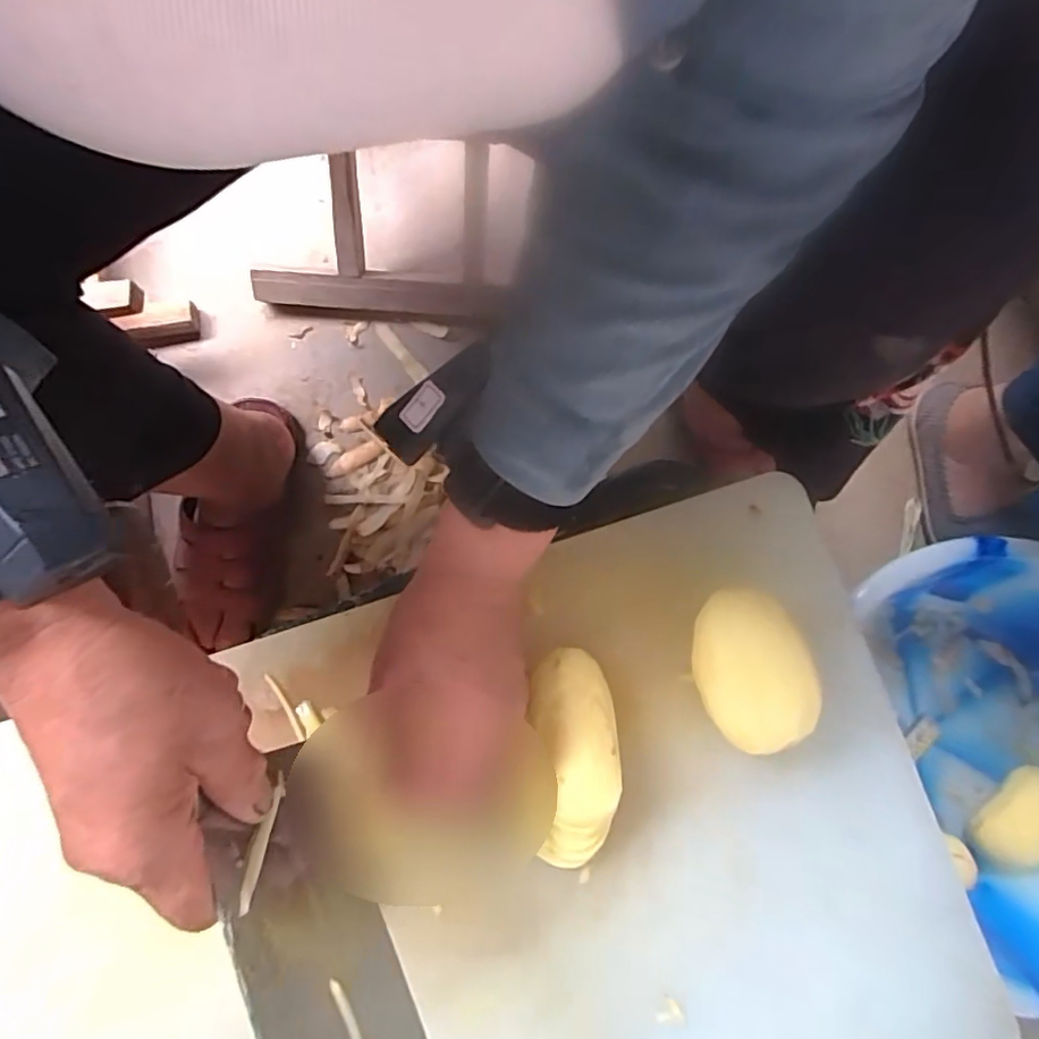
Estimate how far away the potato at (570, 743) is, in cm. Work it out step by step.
Opposite edges: (569, 646), (581, 867)
Actual span: about 12.5 cm
Span in the image = sqrt((581 - 569)^2 + (867 - 646)^2) = 221 px
Focal length: about 630 px
Distance = focal length * actual span / span in the image = 630 * 12.5 / 221 = 35.6 cm
